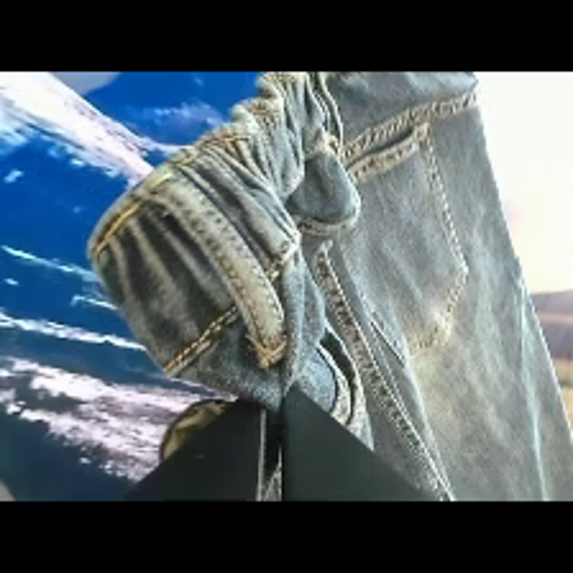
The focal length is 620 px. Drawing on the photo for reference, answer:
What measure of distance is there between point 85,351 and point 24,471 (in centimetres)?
6.0

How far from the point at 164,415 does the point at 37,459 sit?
2.70 inches

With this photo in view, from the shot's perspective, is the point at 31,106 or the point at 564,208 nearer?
the point at 31,106

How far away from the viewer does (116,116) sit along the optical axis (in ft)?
0.960

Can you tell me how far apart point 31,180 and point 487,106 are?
15.96 inches

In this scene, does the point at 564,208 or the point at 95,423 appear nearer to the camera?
the point at 95,423

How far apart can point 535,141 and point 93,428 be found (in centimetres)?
50.6

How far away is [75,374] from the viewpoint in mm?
289

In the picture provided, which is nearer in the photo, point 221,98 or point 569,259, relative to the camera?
point 221,98

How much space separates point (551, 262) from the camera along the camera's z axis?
64.9cm

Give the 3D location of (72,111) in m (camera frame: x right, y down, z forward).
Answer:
(-0.088, -0.084, 0.278)

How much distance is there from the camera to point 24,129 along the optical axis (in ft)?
0.865

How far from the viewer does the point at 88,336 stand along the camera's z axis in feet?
0.958

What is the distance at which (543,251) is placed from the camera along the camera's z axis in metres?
0.635

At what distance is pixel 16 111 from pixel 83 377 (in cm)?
12.3

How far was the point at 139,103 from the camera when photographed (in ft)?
0.986

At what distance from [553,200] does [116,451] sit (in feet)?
1.753

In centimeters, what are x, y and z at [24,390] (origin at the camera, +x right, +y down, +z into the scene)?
(-10.8, 4.2, 27.4)

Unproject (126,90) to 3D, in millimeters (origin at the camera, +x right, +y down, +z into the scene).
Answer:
(-68, -99, 295)

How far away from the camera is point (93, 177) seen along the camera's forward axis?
0.941 ft

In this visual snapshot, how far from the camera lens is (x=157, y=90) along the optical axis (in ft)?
1.006
